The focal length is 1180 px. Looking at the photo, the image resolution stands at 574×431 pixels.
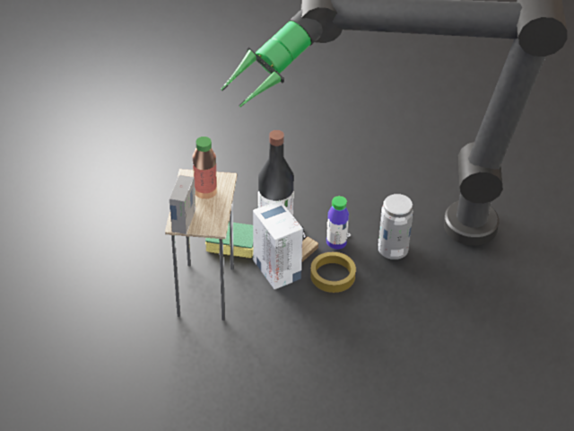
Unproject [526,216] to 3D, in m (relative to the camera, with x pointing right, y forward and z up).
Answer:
(0.545, 2.675, -0.003)

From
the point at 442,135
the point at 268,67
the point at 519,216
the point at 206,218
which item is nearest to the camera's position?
the point at 206,218

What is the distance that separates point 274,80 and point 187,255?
419 mm

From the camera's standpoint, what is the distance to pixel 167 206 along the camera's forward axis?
8.785ft

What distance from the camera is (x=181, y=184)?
7.274 feet

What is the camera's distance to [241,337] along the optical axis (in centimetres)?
240.9

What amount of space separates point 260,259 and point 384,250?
272mm

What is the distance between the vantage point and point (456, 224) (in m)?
2.605

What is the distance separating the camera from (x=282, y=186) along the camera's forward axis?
2.456 metres

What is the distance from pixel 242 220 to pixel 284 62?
0.398 metres

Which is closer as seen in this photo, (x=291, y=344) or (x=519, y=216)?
(x=291, y=344)

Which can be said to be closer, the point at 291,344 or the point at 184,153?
the point at 291,344

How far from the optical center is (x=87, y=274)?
2.526m

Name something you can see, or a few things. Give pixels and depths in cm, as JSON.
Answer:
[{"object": "box", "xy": [182, 204], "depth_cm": 219.1}]

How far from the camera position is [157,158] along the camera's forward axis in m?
2.795

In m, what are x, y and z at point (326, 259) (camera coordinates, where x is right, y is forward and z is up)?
(0.087, 2.552, -0.096)

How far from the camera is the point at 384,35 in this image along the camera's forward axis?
3163 mm

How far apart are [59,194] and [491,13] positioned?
3.511 ft
